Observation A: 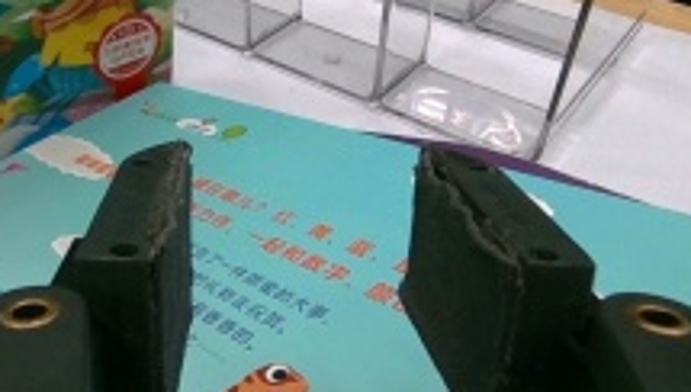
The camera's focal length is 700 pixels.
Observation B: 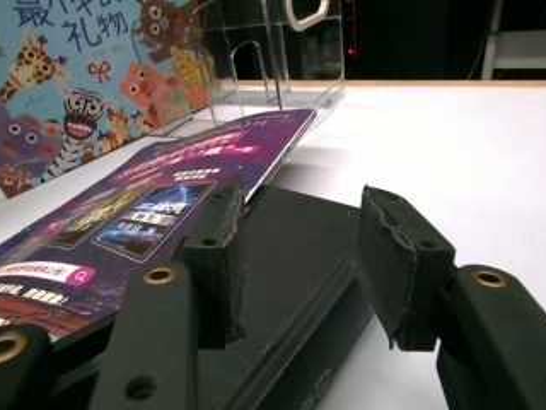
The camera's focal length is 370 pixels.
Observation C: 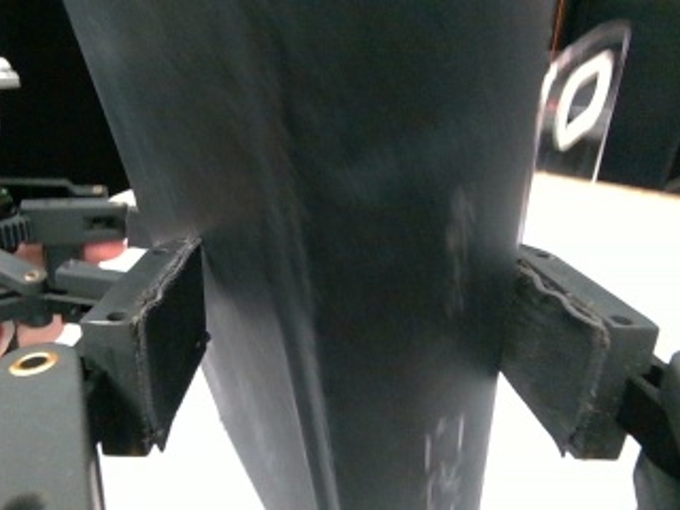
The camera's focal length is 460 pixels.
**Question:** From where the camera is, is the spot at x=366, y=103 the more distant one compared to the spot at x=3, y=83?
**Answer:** No

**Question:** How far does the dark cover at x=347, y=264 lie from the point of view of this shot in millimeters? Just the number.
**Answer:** 75

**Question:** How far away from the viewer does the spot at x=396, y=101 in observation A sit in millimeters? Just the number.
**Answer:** 345

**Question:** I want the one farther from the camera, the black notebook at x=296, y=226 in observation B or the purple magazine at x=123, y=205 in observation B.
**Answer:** purple magazine

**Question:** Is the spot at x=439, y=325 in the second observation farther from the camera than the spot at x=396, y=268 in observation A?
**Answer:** No

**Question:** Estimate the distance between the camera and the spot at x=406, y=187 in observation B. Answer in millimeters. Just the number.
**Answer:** 261

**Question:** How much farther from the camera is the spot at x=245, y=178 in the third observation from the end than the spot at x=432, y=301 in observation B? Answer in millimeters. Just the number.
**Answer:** 163

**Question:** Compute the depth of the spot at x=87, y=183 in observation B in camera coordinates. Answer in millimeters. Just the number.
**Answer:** 359

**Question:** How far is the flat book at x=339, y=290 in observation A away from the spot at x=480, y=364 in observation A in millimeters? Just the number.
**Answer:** 102

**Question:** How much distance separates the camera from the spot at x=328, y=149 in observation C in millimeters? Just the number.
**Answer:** 65

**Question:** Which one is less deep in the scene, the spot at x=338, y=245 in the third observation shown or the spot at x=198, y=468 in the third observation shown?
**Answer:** spot at x=338, y=245 in the third observation shown

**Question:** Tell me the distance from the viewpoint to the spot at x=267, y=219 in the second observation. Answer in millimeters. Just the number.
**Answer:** 191

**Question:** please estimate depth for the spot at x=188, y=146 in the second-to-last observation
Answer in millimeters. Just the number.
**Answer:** 283

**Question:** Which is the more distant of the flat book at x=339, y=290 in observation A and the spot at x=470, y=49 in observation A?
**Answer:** spot at x=470, y=49 in observation A

